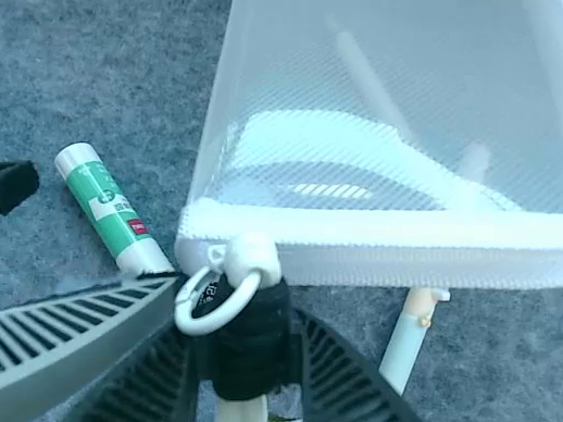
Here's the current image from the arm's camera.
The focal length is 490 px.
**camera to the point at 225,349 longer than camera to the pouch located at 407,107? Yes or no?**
No

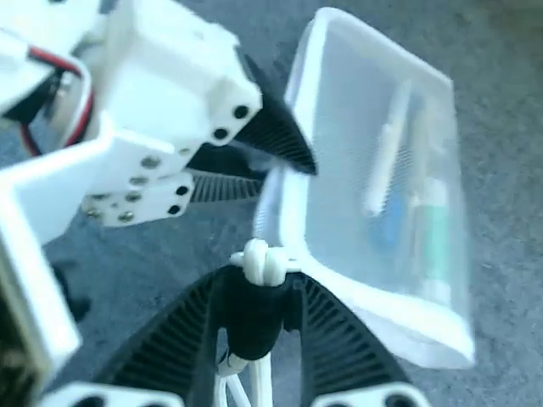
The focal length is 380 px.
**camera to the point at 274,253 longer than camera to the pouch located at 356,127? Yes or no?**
No

